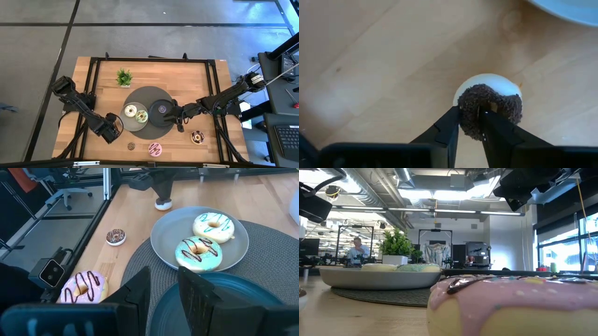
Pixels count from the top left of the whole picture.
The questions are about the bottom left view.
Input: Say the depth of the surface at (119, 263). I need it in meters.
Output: 0.329 meters.
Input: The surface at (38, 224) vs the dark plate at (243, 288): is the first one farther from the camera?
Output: Yes.
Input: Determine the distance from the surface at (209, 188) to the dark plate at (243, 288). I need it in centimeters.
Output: 36.8 centimeters.
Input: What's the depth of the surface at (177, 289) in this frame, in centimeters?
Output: 25.0 centimeters.
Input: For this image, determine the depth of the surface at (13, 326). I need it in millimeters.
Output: 35 millimeters.
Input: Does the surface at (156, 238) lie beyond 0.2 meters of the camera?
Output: Yes.
